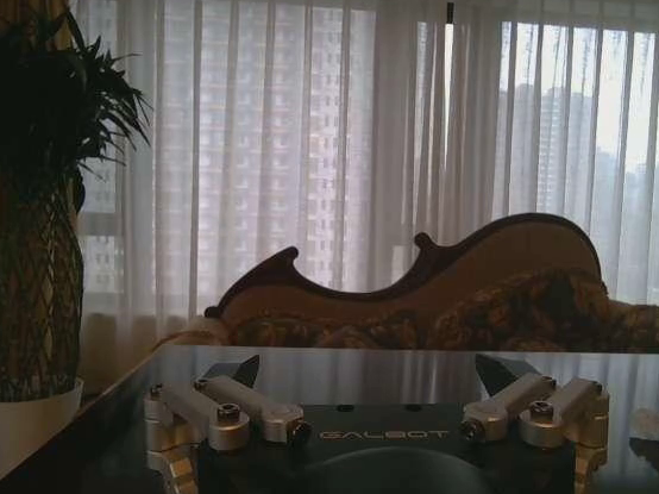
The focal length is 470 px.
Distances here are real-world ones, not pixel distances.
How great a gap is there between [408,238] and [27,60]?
5.915 ft

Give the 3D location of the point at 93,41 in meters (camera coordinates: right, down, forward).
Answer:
(-1.182, -1.032, 2.394)

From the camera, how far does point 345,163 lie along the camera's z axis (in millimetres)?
2512

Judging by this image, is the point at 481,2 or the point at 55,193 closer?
the point at 55,193

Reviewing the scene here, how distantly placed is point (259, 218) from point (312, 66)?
33.25 inches

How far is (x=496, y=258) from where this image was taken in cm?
193.1

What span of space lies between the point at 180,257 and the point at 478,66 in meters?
1.92

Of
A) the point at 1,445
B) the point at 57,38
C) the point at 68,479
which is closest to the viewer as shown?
the point at 68,479

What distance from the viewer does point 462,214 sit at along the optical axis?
258.1cm

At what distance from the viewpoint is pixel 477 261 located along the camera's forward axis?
1947 millimetres

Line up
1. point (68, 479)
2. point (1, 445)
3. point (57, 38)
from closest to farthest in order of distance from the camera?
point (68, 479)
point (1, 445)
point (57, 38)

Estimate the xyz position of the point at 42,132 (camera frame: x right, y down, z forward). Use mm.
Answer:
(-1001, -398, 1666)

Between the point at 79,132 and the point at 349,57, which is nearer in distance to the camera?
the point at 79,132

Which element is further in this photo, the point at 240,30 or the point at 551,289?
the point at 240,30

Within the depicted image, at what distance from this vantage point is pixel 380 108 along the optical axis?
2.52m

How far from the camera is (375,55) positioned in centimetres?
249.9

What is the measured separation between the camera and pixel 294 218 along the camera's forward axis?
2.51m

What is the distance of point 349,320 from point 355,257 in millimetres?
778

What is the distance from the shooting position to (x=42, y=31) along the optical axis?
5.318 ft

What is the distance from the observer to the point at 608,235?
8.595 ft

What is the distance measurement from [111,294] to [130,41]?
131.3 centimetres

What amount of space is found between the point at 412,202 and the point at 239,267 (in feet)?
3.23

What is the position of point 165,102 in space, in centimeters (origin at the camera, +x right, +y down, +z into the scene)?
(-84.1, -74.2, 245.2)
